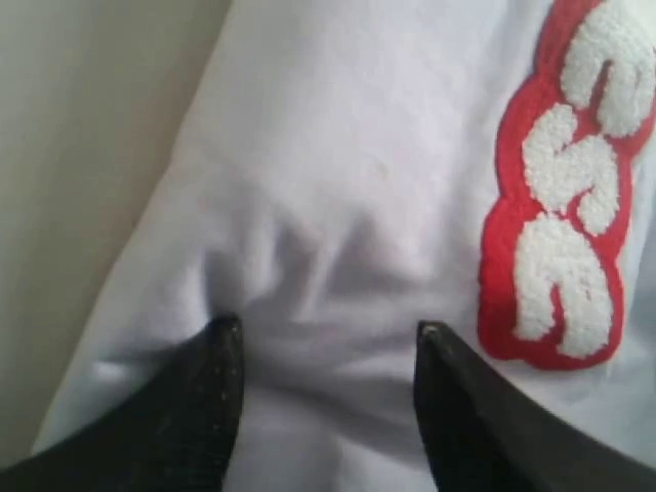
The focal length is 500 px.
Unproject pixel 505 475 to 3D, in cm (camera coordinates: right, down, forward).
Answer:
(2.4, 3.3, 6.7)

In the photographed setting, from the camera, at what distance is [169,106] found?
11.8cm

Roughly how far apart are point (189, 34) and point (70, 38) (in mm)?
26

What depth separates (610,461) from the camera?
0.213ft

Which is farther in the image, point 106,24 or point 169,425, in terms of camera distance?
point 106,24

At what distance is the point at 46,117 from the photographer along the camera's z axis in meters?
0.106

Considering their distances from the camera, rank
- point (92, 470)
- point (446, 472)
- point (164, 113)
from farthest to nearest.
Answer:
point (164, 113), point (446, 472), point (92, 470)

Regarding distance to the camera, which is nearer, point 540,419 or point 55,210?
point 540,419

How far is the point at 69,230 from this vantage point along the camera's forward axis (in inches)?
4.23

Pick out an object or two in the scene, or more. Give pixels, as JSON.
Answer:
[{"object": "logo", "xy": [570, 196]}]

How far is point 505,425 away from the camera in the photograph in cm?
7.5

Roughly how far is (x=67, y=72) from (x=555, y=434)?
113 mm

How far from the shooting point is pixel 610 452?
0.068 m

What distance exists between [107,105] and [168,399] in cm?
6.6

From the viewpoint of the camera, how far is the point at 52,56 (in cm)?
10.7

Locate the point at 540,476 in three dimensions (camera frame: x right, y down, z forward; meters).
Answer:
(0.026, 0.030, 0.061)

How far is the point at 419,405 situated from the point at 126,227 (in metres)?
0.077

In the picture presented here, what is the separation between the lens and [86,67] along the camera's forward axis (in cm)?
11.0
